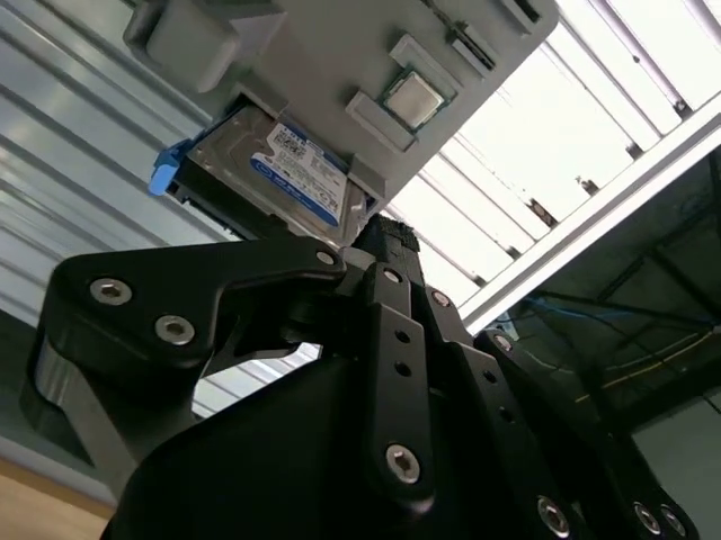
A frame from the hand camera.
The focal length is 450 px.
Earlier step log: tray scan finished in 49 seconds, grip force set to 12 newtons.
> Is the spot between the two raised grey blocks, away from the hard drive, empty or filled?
Filled, with a square chip
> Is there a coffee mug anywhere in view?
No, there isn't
> Is the point at (685,475) nearer to the camera than the disk @ (295,173), or the other way round?
disk @ (295,173)
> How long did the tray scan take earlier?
49 seconds
> Work out how far the point at (690,204) is from the camera's viewpoint. [inches] Digits only.
48.2
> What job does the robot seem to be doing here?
Handling computer parts
